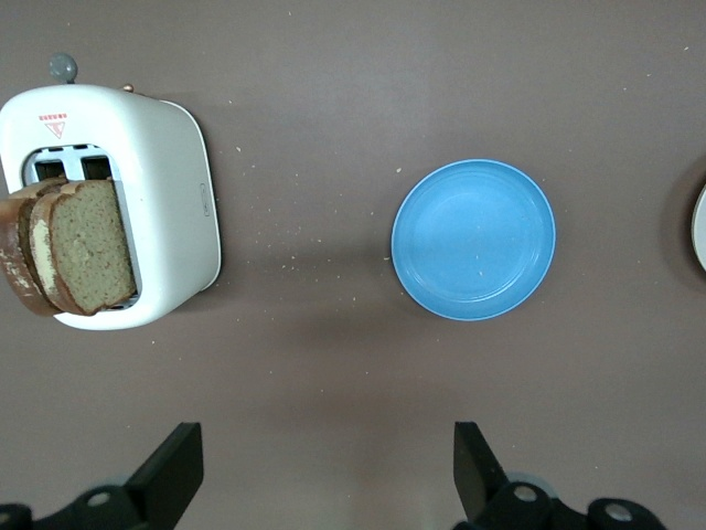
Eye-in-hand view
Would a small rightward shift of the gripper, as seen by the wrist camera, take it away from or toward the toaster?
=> Away from
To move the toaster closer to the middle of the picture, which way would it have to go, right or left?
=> Right
